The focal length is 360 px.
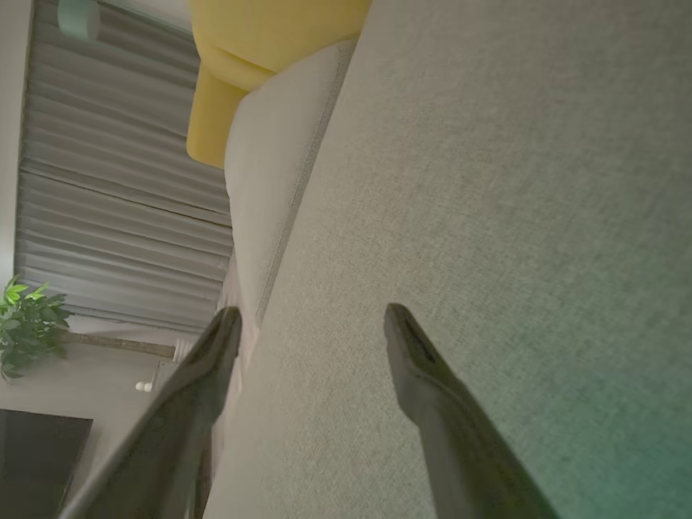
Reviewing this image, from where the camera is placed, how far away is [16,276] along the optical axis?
3218mm

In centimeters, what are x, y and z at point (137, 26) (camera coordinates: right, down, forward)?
(-175.2, -197.1, 292.1)

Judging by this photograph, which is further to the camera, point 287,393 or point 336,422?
point 287,393

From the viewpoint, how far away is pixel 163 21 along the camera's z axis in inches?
116.11

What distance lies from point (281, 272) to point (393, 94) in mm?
232

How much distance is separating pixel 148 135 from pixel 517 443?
12.544 feet

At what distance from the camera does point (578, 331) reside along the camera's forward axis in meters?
0.114

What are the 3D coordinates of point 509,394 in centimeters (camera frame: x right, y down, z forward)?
(5.7, 4.7, 12.6)

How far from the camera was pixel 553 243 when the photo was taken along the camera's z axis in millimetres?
127

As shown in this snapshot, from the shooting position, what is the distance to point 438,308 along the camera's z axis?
16.1 cm

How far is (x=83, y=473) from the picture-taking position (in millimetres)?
2081

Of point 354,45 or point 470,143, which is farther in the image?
point 354,45

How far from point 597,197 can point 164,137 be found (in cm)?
378.0

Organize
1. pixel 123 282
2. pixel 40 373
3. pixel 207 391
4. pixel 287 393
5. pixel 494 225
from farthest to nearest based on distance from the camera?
pixel 123 282, pixel 40 373, pixel 287 393, pixel 494 225, pixel 207 391

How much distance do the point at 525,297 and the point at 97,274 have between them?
4268 mm

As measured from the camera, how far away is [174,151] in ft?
10.895

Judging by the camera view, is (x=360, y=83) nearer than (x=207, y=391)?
No

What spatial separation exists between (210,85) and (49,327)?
2476mm

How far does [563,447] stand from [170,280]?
162.25 inches

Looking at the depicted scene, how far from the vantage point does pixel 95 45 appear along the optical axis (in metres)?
2.863

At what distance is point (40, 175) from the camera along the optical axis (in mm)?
3023

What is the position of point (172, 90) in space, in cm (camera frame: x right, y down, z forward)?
(-156.1, -152.7, 315.9)

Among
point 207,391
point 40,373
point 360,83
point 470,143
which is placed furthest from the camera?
point 40,373
